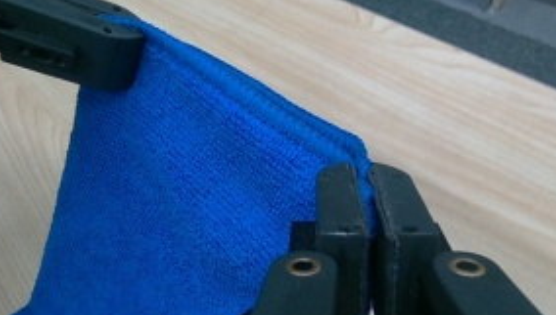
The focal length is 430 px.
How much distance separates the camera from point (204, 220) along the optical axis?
14.2 cm

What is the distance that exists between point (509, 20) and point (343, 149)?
1429 millimetres

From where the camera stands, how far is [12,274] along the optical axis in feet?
0.774

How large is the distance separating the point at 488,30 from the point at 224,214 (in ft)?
4.469

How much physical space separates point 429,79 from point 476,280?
254mm

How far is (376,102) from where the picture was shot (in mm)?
283

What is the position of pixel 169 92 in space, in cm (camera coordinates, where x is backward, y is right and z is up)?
(-14.9, -3.6, 2.2)

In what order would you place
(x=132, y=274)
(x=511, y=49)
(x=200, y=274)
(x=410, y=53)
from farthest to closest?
(x=511, y=49) → (x=410, y=53) → (x=132, y=274) → (x=200, y=274)

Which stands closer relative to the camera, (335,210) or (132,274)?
(335,210)

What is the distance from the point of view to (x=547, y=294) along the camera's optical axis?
0.612 ft

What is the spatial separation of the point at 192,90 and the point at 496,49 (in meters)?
1.269

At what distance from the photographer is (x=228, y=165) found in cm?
12.7

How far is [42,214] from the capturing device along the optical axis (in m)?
0.260

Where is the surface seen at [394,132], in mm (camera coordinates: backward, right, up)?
(-264, 74, 16)

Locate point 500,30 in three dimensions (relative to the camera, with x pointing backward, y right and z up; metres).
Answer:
(-1.241, 0.677, 0.389)

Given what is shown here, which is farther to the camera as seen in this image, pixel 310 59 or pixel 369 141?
pixel 310 59

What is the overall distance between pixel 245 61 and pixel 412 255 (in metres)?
0.277

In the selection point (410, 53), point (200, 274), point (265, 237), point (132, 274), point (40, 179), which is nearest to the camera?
point (265, 237)

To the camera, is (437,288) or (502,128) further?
(502,128)

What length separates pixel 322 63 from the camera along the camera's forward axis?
31.7cm

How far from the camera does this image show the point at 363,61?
1.024 ft

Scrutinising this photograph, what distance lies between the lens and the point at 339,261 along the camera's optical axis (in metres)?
0.073

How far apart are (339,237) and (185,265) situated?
0.083 m
